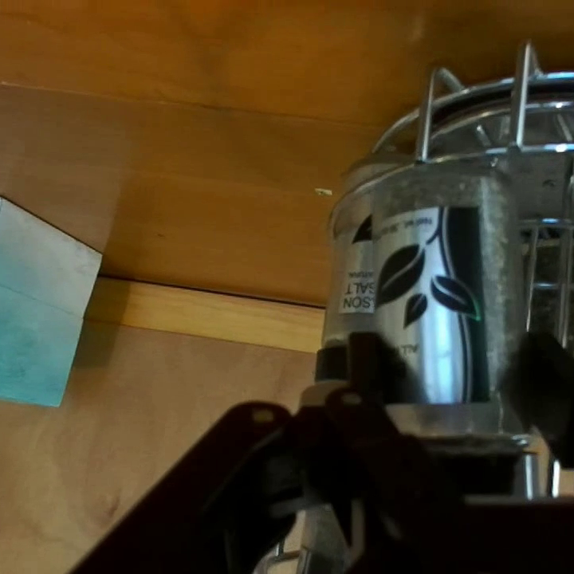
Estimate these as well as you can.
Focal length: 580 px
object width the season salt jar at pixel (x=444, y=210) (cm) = 3.9
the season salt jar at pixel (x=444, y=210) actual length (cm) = 6.5
